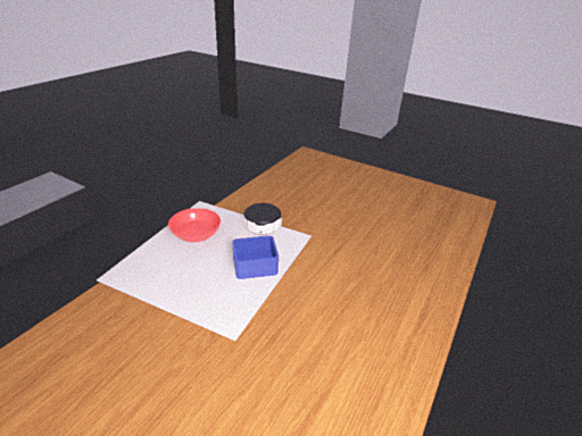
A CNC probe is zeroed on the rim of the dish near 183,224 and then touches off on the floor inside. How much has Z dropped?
0.023 meters
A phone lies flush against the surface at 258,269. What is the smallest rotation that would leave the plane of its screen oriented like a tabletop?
90 deg
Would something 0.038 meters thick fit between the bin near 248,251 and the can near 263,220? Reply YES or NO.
YES
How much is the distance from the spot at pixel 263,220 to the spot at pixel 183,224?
0.185 meters
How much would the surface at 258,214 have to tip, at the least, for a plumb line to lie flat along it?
90 deg
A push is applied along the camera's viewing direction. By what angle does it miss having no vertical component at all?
34 deg
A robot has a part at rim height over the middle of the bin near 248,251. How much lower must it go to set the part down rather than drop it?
0.038 meters
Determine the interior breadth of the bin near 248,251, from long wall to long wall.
0.064 meters
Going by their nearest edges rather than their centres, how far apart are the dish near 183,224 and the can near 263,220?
0.051 meters
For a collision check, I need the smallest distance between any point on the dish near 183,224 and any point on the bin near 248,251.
0.068 meters
